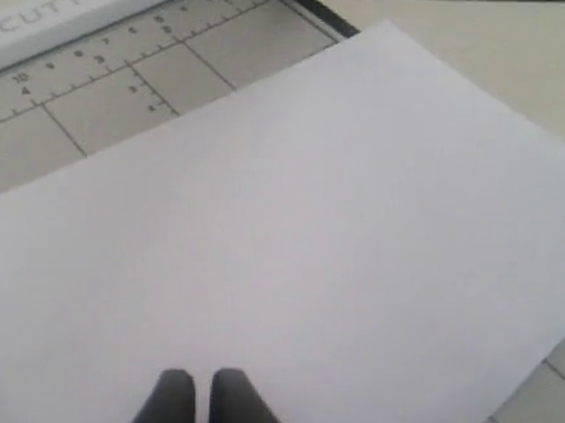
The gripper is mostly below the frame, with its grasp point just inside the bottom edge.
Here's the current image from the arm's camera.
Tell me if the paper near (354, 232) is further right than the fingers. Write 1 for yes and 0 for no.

1

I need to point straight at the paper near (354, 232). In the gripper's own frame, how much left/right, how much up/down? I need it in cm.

Right 4.0cm and up 2.4cm

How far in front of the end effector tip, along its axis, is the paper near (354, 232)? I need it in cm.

Around 4.7cm

